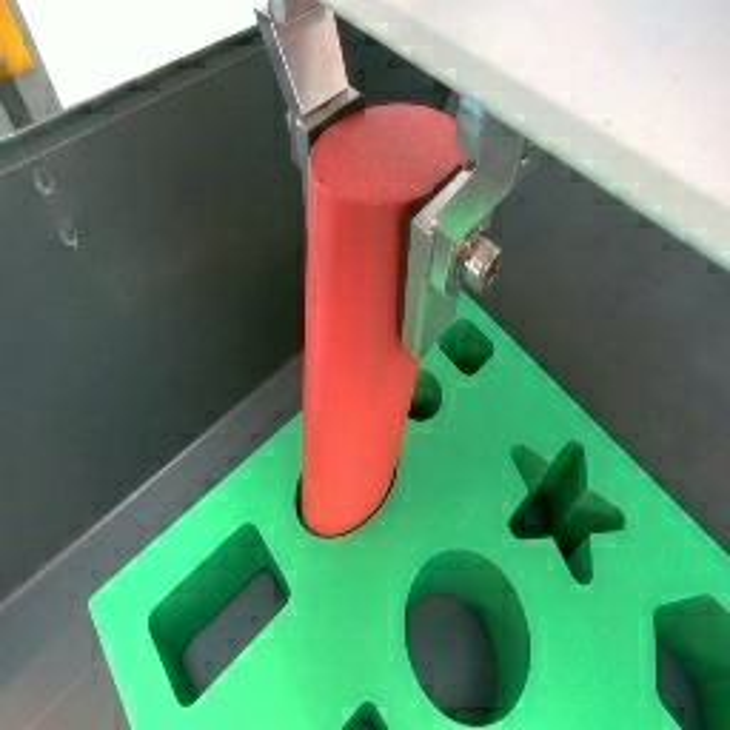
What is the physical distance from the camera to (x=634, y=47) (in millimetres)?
62

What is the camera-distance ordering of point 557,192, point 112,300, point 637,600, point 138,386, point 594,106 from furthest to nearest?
point 557,192
point 138,386
point 112,300
point 637,600
point 594,106

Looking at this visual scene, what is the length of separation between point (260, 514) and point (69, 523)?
0.392ft

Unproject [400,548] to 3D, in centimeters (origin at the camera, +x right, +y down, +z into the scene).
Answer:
(2.0, 6.2, 20.0)

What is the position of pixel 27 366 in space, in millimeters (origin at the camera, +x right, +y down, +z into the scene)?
(-154, 1, 206)

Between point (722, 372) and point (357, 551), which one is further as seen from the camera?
point (722, 372)

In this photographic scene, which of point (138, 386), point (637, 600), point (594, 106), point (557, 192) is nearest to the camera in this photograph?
point (594, 106)

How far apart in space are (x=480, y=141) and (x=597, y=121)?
0.038 metres

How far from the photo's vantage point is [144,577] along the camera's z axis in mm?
192

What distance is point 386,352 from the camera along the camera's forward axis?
14.1 cm

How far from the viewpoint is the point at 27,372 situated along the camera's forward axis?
0.677ft

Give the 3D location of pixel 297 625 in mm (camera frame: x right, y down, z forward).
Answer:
(-24, 82, 185)

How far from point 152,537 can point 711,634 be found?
0.283 m

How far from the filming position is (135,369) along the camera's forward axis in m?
0.239

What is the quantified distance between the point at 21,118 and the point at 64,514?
6.01 inches

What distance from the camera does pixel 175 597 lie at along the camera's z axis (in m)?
0.194

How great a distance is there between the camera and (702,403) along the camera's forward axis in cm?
23.6

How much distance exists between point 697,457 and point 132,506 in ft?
1.034

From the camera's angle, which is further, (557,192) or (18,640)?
(557,192)

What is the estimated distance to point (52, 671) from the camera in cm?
21.8

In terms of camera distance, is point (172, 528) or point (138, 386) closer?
point (172, 528)

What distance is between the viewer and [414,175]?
11.5cm

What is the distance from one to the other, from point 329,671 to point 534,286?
0.213 metres
